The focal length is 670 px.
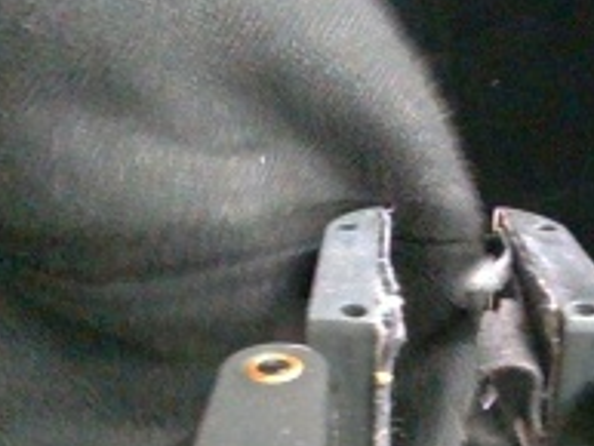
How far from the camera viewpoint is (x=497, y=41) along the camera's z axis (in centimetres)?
111.8

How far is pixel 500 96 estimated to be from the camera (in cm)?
113.2

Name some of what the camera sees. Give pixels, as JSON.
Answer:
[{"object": "fabric", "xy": [44, 173]}]

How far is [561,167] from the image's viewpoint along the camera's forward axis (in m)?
1.081

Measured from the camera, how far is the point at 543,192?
43.76 inches
